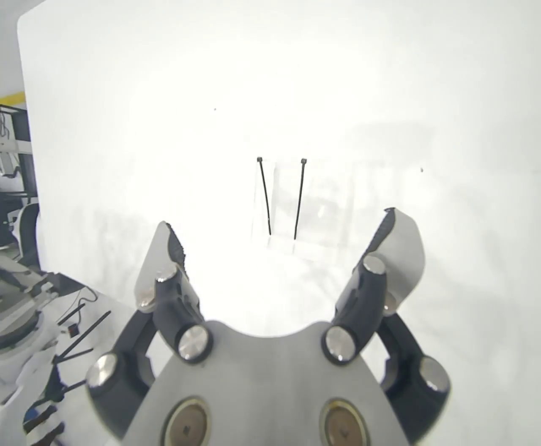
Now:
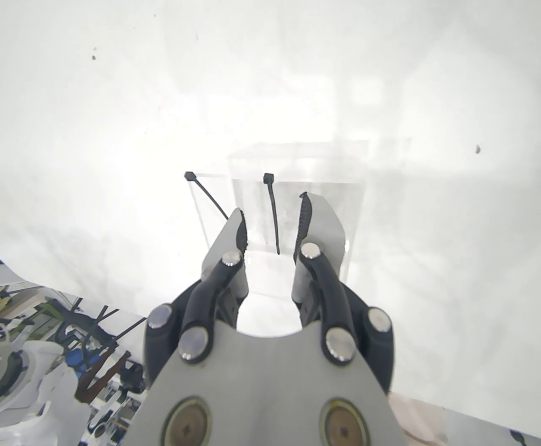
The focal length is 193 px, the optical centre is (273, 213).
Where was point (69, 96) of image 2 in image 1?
[188, 125]
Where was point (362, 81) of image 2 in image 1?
[357, 130]
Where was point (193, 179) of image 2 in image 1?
[260, 162]
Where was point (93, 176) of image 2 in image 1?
[176, 173]
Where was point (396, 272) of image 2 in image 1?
hidden
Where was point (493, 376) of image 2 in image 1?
[487, 397]
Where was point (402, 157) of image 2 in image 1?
[380, 171]
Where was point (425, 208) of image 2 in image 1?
[398, 206]
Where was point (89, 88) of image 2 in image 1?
[204, 122]
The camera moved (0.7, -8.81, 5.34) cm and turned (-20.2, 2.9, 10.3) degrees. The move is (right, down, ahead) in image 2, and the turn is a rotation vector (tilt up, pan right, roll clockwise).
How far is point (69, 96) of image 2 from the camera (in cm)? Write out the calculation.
Match in image 1: (188, 125)
Lens distortion: too large to triangulate
Estimated depth ≈ 15.2 cm
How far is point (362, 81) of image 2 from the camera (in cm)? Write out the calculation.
Match in image 1: (357, 130)
Lens distortion: small
Corrected for the turn = (357, 130) rotated by (20.2, -2.9, -10.3) degrees = (340, 15)
Parallax in y = 15 - 81 = -66 px
Pixels from centre = 15 - 213 = -198 px
Depth = (focal length · move down - pixels from centre · move ahead) / parallax = (193 · (-8.81) - (-198) · 5.34) / (-66) = (-1700.33 - (-1057.32)) / (-66) = -643.01 / (-66) = 9.7 cm
